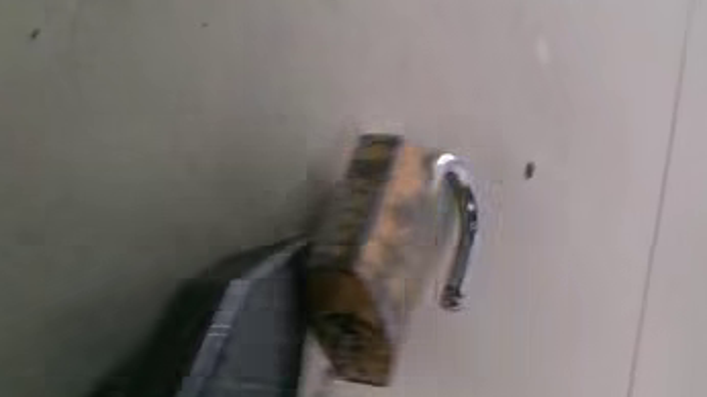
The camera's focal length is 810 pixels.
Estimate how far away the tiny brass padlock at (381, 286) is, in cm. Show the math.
Actual size ≈ 3.0 cm
Endpoints: (349, 378), (430, 151)
Apparent size = √((430 - 349)² + (378 - 151)²) = 241 px
Depth = focal length · actual size / apparent size = 810 · 3.0 / 241 = 10.1 cm
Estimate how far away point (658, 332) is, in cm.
26.4
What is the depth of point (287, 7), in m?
0.106
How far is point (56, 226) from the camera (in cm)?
7.7
